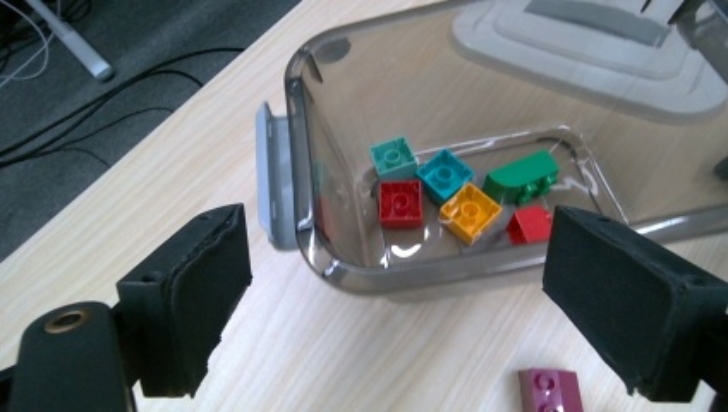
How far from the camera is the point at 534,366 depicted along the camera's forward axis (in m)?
0.246

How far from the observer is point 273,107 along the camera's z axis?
1.257ft

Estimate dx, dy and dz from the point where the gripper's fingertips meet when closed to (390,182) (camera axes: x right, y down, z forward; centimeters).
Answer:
(1.1, -2.6, 17.9)

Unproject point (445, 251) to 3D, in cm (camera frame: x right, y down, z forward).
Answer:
(6.3, 3.5, 28.6)

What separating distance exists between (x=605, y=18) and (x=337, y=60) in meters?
0.173

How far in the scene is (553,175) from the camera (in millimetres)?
270

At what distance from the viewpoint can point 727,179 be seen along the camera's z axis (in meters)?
0.282

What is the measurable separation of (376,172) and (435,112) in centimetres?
7.1

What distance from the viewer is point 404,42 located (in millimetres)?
233

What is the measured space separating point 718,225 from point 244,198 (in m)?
0.314

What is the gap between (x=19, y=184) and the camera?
1244 mm

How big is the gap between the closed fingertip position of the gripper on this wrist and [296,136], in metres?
0.107

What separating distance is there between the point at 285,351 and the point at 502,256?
187 mm

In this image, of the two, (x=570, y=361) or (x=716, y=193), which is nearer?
(x=570, y=361)

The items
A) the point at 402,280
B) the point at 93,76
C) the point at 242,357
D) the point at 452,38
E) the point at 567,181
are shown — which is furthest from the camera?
the point at 93,76

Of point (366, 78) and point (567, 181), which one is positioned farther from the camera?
point (567, 181)

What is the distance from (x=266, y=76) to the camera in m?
0.404

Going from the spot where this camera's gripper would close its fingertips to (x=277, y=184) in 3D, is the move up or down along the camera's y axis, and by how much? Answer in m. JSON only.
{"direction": "up", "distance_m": 0.019}

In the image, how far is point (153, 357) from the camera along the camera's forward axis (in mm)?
68

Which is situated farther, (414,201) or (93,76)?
(93,76)

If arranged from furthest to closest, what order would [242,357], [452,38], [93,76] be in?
1. [93,76]
2. [242,357]
3. [452,38]

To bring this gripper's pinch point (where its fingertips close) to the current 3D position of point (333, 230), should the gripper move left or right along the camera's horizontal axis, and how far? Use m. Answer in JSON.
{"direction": "left", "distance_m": 0.026}

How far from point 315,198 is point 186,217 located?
0.211 metres

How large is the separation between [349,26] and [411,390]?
23.8 cm

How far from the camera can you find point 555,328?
25.4 centimetres

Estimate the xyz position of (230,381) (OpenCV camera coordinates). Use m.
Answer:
(-0.096, 0.127, 0.269)

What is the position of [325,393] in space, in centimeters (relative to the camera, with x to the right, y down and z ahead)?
(-2.7, 13.0, 25.7)
